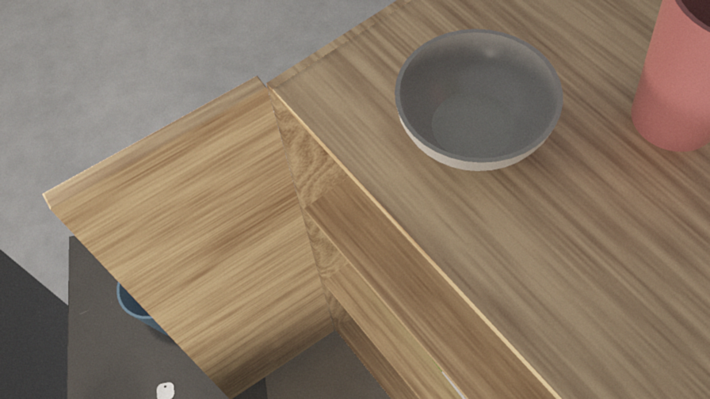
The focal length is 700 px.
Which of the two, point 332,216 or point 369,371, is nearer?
point 332,216

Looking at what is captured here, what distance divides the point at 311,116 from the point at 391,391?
0.52 m

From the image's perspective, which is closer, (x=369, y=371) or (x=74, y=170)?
(x=369, y=371)

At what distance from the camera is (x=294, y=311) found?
80.1 cm

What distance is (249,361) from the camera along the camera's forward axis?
835 mm

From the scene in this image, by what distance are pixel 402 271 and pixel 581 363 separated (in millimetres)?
234

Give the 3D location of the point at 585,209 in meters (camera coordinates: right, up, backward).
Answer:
(0.137, -0.006, -0.417)

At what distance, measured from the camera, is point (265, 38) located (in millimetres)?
1988

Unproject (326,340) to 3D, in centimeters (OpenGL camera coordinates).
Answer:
(-3.7, -18.7, -92.8)

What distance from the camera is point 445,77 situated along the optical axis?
1.492 feet

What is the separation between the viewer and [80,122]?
6.183ft

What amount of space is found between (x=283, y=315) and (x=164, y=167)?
0.35 metres

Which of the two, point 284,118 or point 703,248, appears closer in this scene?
point 703,248

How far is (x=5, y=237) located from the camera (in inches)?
68.00

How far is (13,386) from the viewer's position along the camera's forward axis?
1005mm

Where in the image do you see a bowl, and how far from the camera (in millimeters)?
[478,99], 455 millimeters

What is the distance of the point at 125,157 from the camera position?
0.46 meters

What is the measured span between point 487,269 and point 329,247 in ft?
1.10
